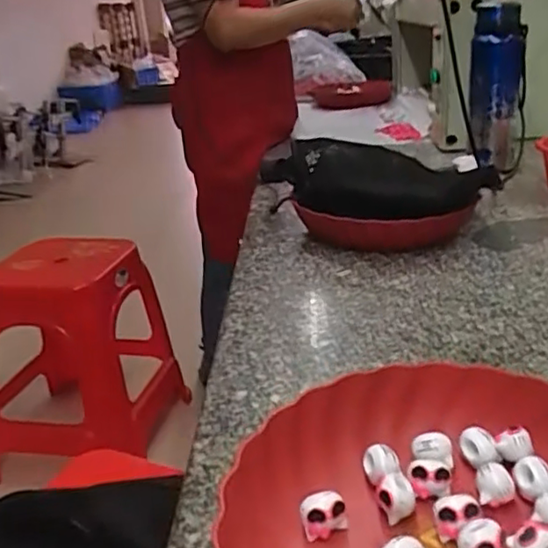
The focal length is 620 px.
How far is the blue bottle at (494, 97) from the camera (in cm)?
97.8
